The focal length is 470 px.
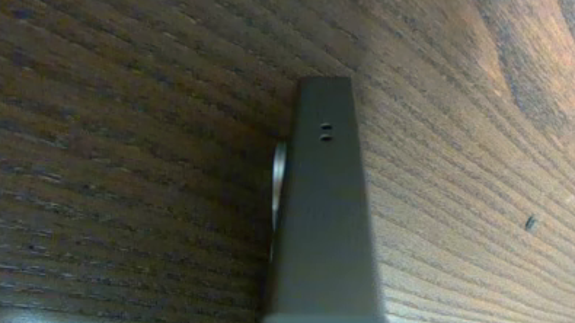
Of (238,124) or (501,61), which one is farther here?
(501,61)

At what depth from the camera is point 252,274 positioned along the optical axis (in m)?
0.087

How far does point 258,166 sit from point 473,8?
0.048 m

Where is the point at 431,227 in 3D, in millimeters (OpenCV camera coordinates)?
(34, 15, 108)

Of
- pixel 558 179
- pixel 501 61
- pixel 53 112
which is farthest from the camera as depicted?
pixel 558 179

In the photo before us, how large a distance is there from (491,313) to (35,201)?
0.435 ft

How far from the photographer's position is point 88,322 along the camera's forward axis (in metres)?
0.074

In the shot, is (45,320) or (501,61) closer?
(45,320)

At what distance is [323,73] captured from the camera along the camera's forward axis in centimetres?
7.6

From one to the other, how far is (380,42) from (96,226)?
52 mm

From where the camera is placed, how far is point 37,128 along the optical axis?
60mm

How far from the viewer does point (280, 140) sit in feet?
0.254

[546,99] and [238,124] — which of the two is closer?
[238,124]

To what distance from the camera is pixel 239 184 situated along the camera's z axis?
0.077 meters

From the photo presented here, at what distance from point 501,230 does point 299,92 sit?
8.1 centimetres

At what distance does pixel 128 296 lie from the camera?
0.250 ft

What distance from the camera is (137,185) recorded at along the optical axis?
0.227ft

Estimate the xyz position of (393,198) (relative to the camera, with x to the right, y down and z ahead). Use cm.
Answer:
(2.2, 0.8, 9.6)

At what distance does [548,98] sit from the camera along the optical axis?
10.8 centimetres

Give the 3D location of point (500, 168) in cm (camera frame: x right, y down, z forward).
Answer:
(5.1, 0.2, 11.0)

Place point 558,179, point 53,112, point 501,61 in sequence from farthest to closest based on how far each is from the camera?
1. point 558,179
2. point 501,61
3. point 53,112

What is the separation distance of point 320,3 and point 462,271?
85 mm
